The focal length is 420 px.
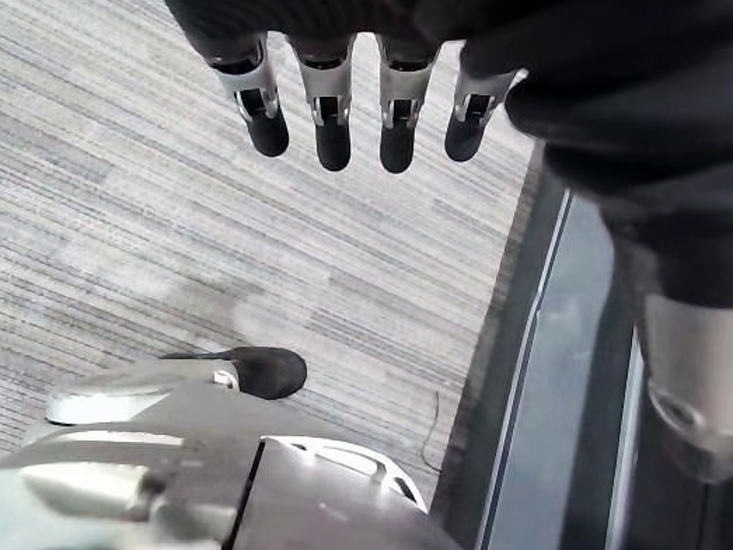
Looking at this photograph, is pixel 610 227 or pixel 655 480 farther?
pixel 655 480

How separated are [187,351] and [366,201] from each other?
1.061 ft

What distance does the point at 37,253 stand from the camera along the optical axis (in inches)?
20.57

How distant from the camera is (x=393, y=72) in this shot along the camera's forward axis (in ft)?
0.445

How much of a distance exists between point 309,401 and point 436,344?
0.671ft

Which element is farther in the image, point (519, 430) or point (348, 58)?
point (519, 430)

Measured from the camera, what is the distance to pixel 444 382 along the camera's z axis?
642 millimetres

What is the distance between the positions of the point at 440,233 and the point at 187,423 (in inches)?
21.91

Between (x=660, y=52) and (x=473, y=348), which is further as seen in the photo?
(x=473, y=348)

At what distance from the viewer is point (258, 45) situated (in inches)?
4.15

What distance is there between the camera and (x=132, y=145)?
57.0 cm

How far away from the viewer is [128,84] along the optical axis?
0.580 m

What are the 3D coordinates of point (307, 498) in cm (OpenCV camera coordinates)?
(-1.7, 6.8, 13.3)

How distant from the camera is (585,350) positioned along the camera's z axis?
55.6 centimetres

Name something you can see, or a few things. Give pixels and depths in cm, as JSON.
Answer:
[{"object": "floor", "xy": [60, 195], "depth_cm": 53.8}]

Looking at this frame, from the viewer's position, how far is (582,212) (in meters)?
0.598

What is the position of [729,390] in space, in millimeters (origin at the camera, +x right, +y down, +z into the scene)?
(65, 21, 75)

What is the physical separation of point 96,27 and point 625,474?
90.0 cm
